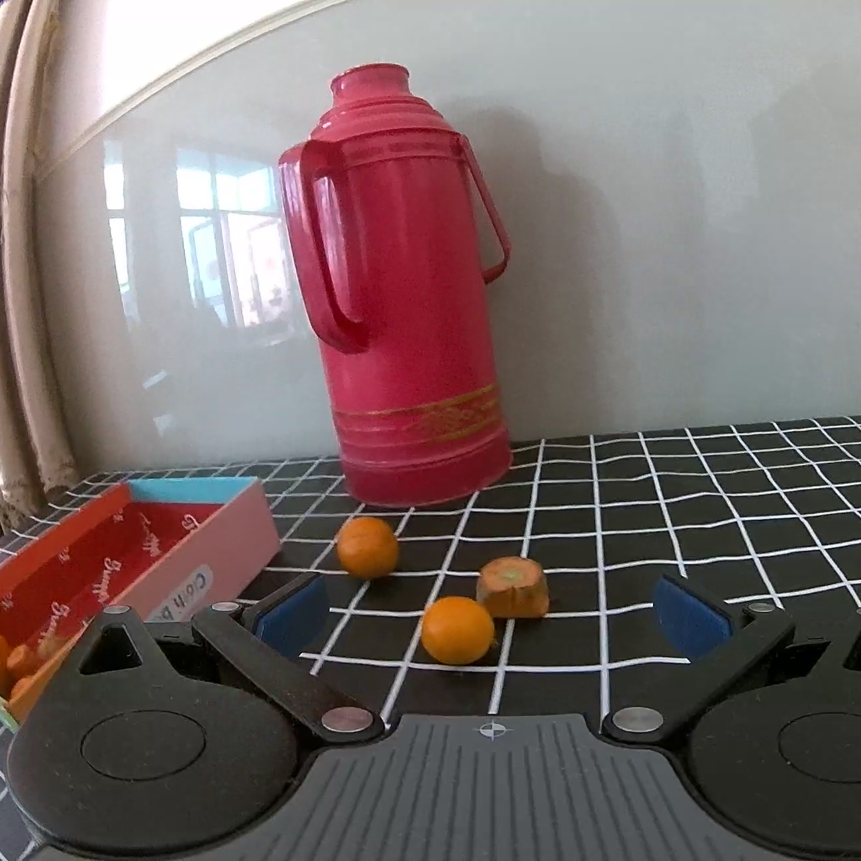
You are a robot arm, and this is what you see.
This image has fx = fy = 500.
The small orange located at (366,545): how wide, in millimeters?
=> My estimate is 36 millimeters.
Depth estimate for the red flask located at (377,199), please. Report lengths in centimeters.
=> Approximately 30.1 centimeters.
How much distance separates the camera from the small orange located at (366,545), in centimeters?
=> Roughly 27.5 centimeters.
